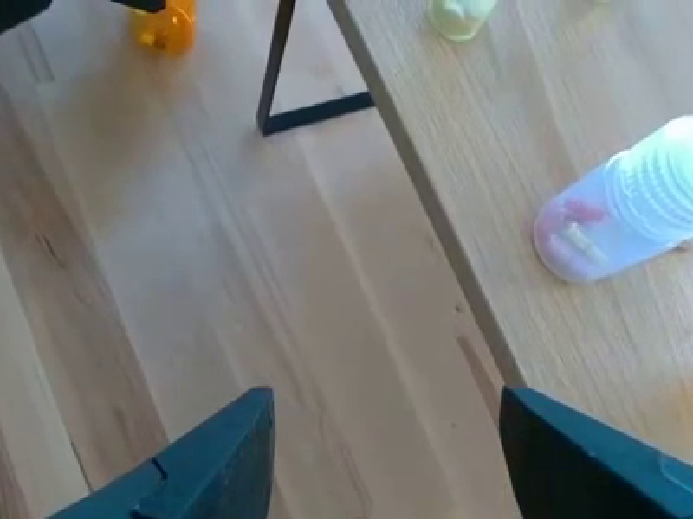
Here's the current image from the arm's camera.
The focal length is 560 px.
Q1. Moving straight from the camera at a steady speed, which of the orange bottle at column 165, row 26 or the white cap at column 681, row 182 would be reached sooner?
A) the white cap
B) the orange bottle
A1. A

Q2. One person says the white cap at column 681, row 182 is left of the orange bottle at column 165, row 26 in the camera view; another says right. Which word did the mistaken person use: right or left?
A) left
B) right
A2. A

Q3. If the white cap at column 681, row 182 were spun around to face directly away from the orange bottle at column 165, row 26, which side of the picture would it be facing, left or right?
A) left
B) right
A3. B

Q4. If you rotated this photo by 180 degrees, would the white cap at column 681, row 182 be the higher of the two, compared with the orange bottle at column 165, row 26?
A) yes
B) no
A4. A

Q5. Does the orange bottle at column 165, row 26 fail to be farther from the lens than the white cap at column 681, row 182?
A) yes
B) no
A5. B

